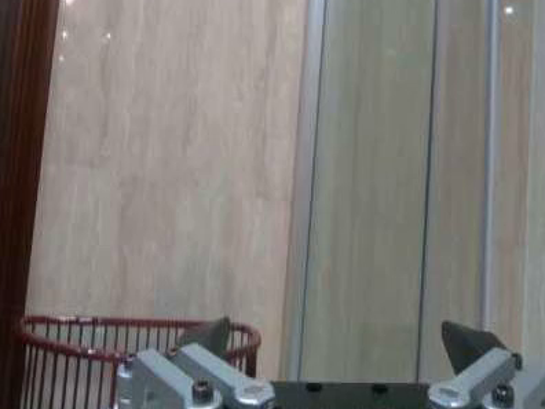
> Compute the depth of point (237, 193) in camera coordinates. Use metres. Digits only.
0.93
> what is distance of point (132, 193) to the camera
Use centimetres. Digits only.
85
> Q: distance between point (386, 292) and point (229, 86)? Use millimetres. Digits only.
444
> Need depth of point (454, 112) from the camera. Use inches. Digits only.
25
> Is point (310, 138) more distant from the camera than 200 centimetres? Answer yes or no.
no
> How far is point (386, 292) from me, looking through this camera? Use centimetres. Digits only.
73
